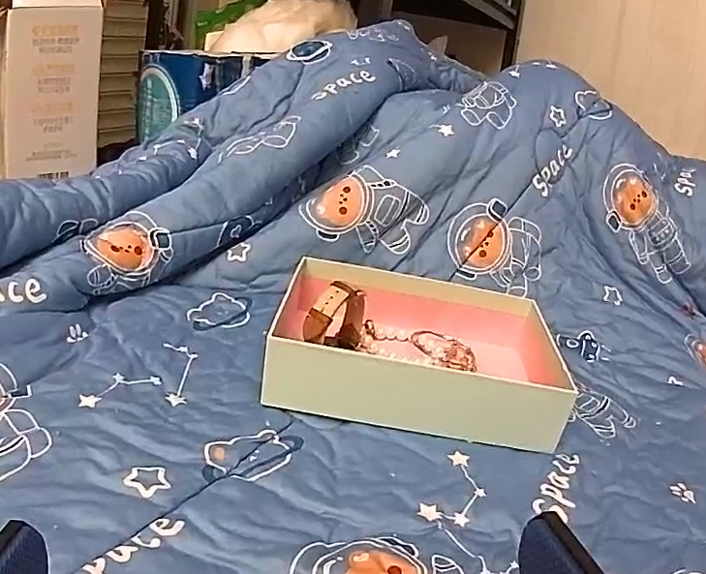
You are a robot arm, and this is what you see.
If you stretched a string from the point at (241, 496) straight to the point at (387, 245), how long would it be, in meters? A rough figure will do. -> The actual distance between the point at (241, 496) and the point at (387, 245) is close to 0.32 m.
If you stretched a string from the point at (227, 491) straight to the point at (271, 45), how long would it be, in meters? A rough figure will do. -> The actual distance between the point at (227, 491) and the point at (271, 45) is close to 0.75 m.
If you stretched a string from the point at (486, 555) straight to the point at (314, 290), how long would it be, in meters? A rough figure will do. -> The actual distance between the point at (486, 555) and the point at (314, 290) is close to 0.28 m.
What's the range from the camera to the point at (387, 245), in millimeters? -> The distance from the camera to the point at (387, 245) is 551 mm.
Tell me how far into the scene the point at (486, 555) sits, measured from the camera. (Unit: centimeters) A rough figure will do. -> From the lens, the point at (486, 555) is about 28 cm away.
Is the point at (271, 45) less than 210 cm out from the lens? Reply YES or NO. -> YES.
